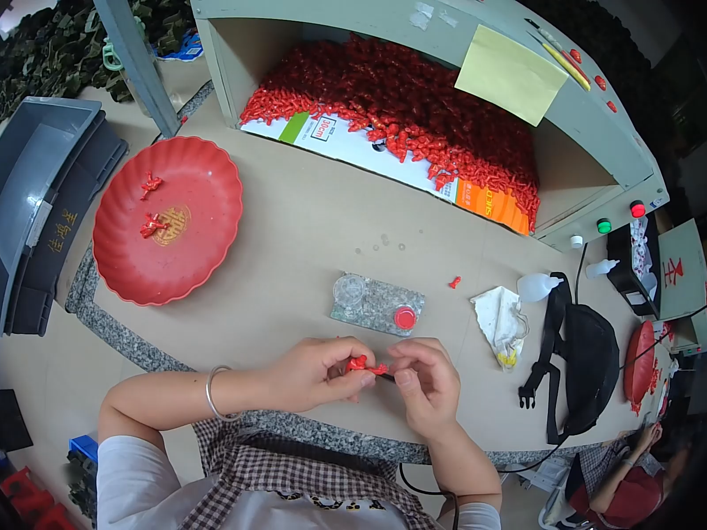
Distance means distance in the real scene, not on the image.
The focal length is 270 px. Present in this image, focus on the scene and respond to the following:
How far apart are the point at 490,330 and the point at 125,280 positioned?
549 millimetres

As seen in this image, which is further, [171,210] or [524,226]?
[524,226]

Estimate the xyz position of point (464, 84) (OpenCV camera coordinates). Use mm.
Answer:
(114, -174, 208)

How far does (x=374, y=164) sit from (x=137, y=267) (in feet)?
1.317

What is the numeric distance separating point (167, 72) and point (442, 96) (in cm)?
62.2

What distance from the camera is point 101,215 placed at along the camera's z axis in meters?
0.283

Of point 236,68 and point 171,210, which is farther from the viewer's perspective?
point 171,210

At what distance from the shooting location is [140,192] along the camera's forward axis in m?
0.335

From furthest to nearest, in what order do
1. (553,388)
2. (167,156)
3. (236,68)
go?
(553,388)
(167,156)
(236,68)

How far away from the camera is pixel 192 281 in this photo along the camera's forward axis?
0.326m

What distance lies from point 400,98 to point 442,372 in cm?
43.3

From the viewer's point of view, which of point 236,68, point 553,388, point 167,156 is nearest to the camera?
point 236,68

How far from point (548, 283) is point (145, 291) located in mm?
601

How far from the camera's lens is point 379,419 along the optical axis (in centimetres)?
32.4

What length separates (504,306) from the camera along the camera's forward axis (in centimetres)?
38.5

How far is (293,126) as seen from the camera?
390 millimetres

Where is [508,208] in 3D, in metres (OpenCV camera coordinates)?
(0.285, -0.099, 0.432)

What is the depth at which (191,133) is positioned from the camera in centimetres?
38.0

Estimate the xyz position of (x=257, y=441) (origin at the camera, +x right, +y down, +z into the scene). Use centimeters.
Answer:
(-15.4, 30.4, 37.0)

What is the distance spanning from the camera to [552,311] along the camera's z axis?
40.0 centimetres

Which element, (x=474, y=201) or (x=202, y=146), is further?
(x=474, y=201)

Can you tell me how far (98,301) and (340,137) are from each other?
19.43 inches

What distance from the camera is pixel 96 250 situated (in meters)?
0.272
